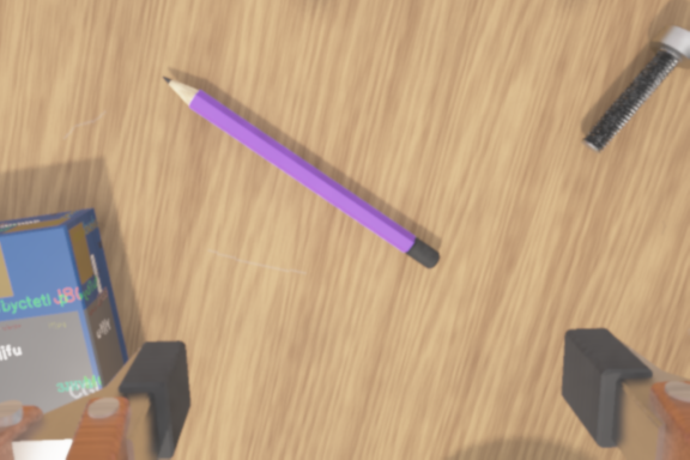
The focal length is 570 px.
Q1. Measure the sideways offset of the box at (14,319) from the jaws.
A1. 0.114 m to the left

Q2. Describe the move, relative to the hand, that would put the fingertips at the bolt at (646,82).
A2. 0.098 m to the right, 0.051 m up and 0.090 m forward

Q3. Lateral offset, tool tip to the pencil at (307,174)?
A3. 0.014 m to the left

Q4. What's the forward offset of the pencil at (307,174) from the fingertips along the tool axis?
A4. 0.095 m

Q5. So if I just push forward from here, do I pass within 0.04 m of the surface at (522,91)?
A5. No

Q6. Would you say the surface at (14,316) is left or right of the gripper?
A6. Left

